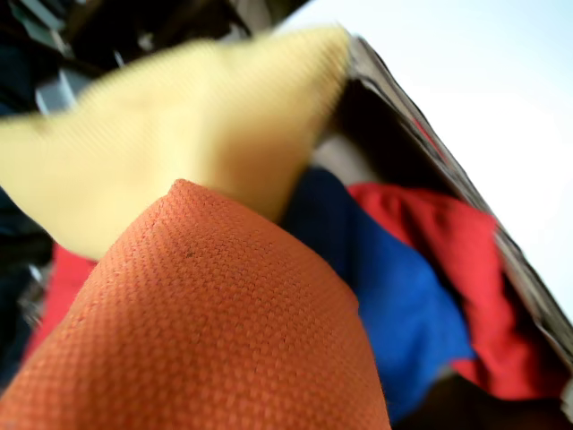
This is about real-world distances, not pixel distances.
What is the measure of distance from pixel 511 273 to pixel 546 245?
3.61 inches

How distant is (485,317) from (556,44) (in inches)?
5.29

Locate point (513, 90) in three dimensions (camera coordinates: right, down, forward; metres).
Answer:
(0.108, -0.060, 0.146)

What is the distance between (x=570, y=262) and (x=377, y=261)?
121 mm

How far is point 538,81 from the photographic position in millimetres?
142

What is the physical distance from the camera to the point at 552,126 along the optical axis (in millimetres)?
143

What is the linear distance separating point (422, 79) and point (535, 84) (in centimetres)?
5.0

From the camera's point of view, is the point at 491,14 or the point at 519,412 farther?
the point at 491,14

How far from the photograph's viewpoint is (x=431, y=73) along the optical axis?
6.07 inches

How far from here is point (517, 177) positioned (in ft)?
0.493

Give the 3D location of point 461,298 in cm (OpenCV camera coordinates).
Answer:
(5.4, 2.4, 9.5)

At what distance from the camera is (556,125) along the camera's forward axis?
0.468 ft

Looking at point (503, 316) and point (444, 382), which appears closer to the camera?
point (503, 316)

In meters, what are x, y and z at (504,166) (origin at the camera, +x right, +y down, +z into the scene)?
(0.107, -0.026, 0.151)

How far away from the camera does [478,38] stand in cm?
14.7

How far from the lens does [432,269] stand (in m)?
0.100

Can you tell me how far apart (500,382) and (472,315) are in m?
0.029

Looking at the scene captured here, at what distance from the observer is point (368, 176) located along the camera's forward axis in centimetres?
16.0

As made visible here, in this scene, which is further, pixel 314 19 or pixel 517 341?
pixel 314 19

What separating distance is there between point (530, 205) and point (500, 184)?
17 millimetres

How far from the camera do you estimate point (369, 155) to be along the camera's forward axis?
0.522ft
